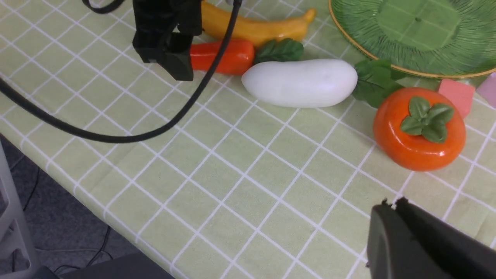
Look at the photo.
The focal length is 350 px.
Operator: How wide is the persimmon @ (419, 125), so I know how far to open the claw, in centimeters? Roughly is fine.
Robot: ~9 cm.
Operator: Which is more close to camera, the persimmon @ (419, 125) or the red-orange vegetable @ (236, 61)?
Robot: The persimmon.
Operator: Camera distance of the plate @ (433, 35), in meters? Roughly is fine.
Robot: ~0.46 m.
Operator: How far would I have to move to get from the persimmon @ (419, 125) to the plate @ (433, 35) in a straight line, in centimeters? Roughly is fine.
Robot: ~18 cm.
